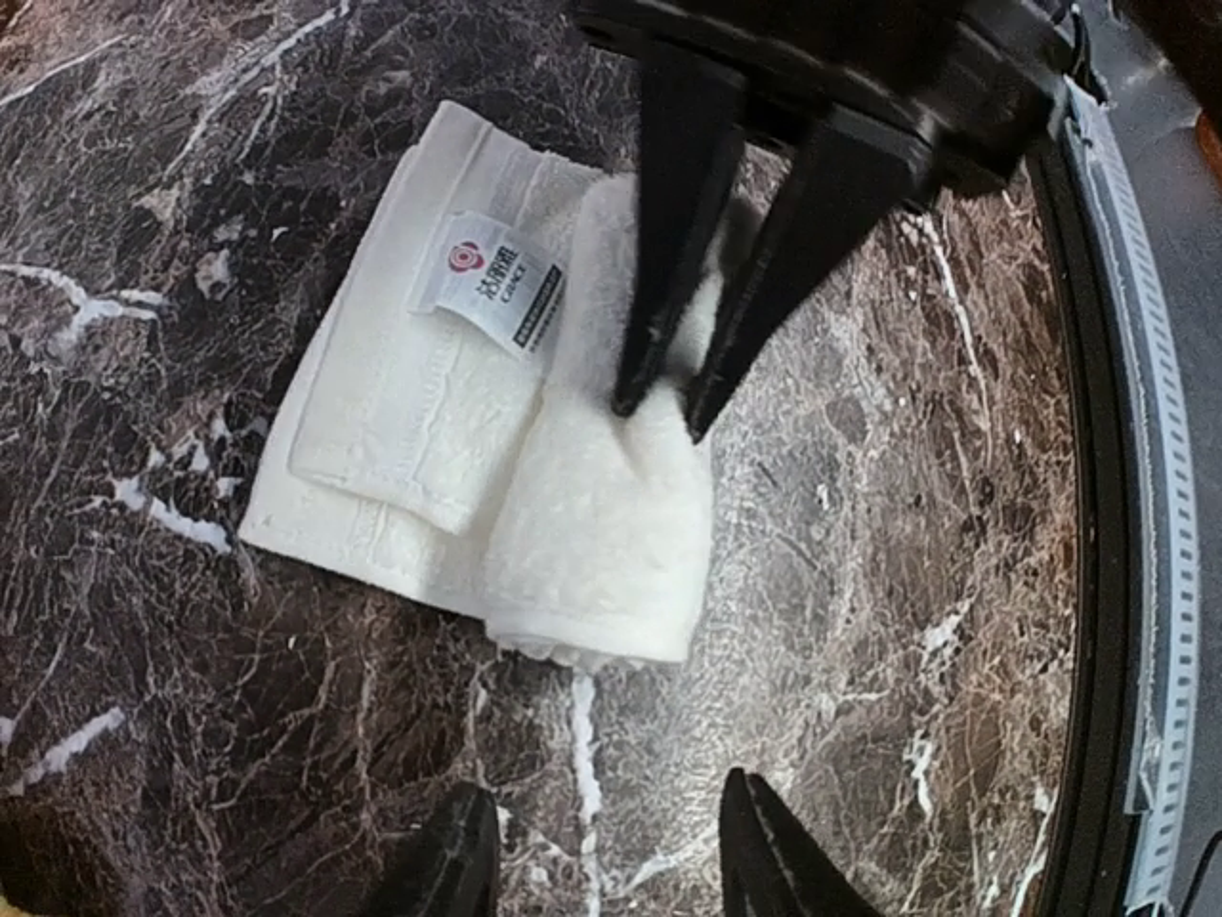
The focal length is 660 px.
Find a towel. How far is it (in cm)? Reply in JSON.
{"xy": [451, 467], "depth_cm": 15.1}
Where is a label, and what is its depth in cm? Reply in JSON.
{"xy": [493, 277], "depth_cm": 16.2}
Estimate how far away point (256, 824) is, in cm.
13.2
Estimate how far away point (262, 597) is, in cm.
14.7
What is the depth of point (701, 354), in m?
0.140
